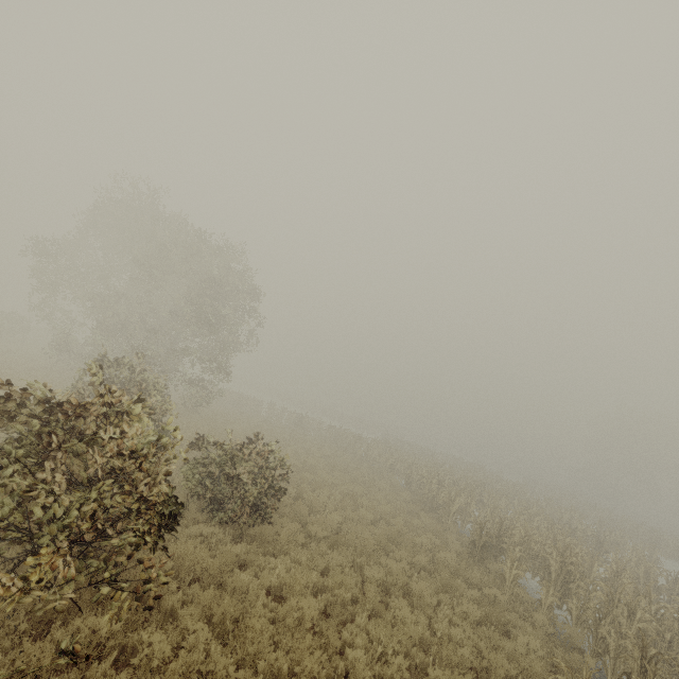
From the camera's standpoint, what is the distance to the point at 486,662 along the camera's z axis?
6586 millimetres

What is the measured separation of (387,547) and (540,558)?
7264 millimetres

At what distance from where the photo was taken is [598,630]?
843cm

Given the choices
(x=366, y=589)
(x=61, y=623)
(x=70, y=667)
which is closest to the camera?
(x=70, y=667)

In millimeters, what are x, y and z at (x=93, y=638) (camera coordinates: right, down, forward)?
(-3417, 4154, 4723)

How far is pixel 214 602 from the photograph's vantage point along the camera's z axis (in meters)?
6.09

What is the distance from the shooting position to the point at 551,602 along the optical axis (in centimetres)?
985

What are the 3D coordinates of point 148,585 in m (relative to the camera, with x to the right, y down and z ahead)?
(-2.98, 3.82, 5.29)

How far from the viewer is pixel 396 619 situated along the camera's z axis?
7402 millimetres

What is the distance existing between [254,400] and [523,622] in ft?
95.3

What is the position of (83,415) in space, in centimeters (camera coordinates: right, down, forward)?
(-388, 115, 514)

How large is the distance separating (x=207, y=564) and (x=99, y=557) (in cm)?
192

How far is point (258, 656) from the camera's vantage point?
17.7 ft

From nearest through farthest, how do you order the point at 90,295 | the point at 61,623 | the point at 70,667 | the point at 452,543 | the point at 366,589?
the point at 70,667 < the point at 61,623 < the point at 366,589 < the point at 452,543 < the point at 90,295

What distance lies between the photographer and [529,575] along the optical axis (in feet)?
45.8

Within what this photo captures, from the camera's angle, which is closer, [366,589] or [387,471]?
[366,589]

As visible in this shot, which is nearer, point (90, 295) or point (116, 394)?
point (116, 394)

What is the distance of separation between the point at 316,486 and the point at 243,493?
5689 mm

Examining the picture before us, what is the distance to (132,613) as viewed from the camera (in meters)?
5.17

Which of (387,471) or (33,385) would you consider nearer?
(33,385)
